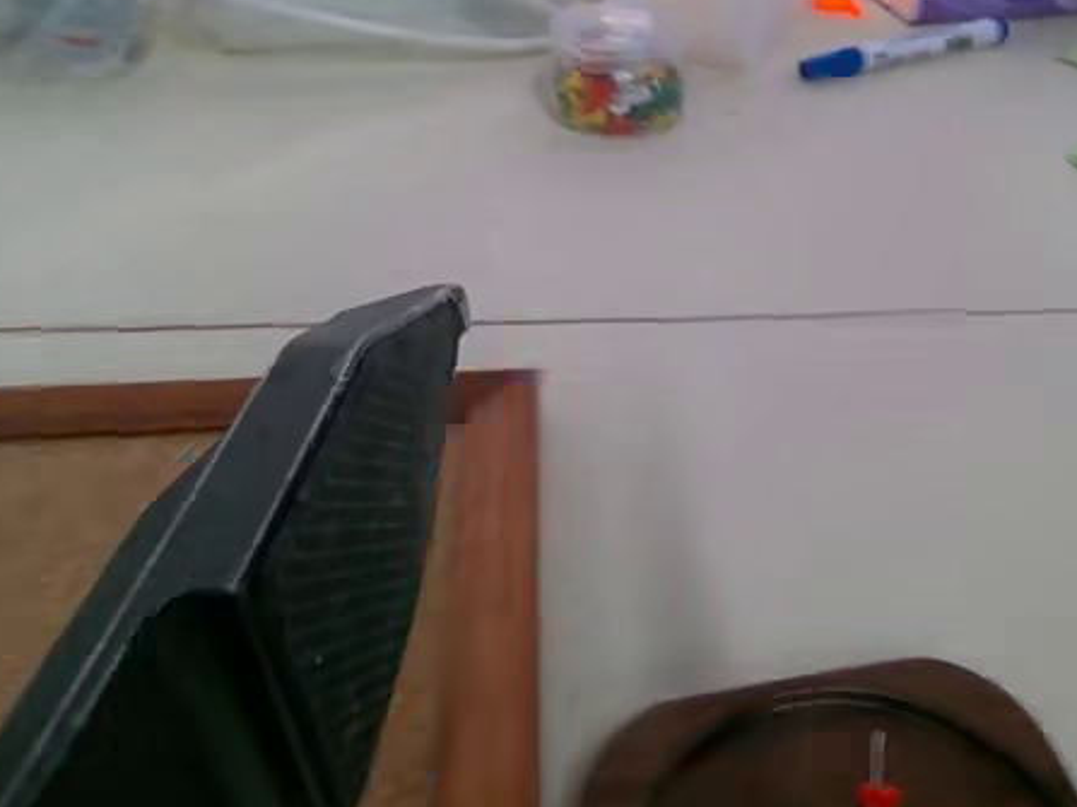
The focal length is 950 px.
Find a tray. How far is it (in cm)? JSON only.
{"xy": [637, 788], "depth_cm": 17.0}
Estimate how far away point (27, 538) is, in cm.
21.1
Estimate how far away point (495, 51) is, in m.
0.477
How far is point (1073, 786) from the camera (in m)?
0.174
